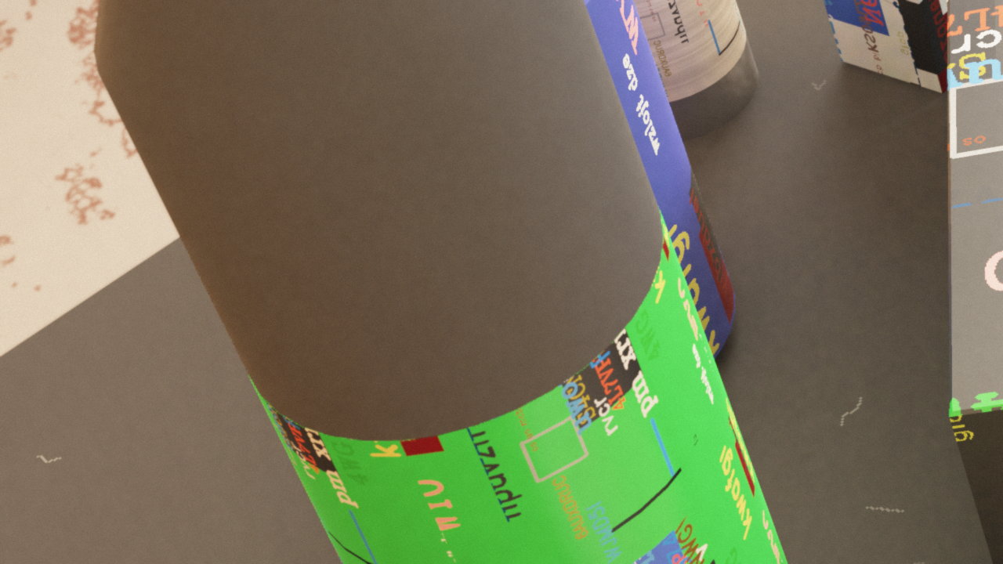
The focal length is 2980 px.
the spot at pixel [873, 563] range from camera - 0.715 m
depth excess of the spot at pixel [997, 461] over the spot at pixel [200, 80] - 0.129 m
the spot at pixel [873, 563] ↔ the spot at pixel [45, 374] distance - 0.275 m
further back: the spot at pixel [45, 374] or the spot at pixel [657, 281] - the spot at pixel [45, 374]
